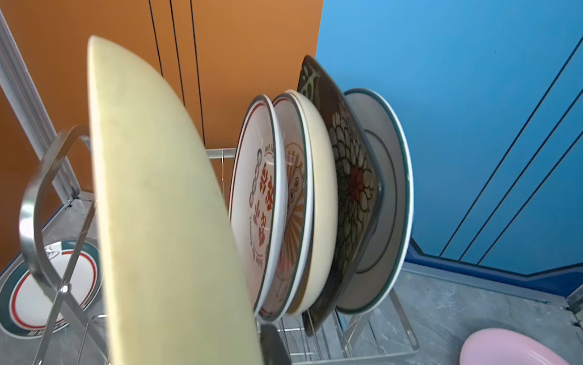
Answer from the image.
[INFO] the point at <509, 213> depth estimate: 63.5 cm
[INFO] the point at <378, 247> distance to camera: 25.0 cm
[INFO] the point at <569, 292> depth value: 73.8 cm
